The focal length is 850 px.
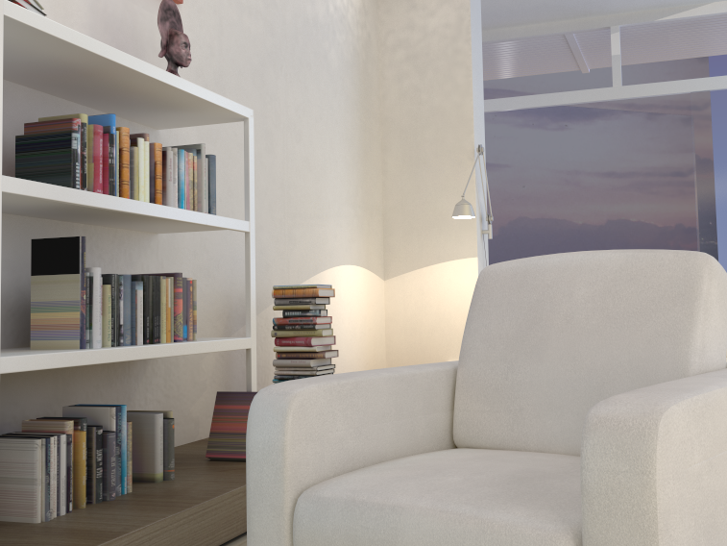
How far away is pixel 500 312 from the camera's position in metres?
2.15

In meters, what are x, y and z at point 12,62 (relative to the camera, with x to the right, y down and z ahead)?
(-1.08, -0.65, 2.67)

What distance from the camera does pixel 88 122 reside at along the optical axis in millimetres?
2792

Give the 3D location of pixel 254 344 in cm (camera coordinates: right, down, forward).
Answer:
(-43, 29, 346)

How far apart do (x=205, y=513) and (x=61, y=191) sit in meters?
1.04

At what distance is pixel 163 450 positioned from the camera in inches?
117

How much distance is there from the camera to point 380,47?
6.34 meters

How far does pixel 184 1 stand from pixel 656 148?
11944 mm

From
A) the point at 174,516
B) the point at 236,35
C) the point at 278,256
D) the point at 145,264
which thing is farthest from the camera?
the point at 278,256

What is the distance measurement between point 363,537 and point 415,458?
1.24 feet

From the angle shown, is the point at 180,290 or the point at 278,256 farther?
the point at 278,256

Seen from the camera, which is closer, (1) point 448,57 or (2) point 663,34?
(1) point 448,57

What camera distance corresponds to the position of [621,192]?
14014 millimetres

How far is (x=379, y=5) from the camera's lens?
6.36 metres

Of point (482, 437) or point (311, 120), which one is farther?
point (311, 120)

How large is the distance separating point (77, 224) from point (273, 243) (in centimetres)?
156

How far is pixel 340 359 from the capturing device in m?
5.45

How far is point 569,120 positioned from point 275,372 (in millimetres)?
10755

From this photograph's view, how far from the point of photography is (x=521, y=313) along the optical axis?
6.90 feet

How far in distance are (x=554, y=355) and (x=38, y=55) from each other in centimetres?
177

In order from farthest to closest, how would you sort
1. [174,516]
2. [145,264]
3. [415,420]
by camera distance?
[145,264] > [174,516] > [415,420]

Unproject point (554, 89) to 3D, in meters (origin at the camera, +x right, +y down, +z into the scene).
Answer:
(3.23, -3.09, 14.18)

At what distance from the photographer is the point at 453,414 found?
217cm
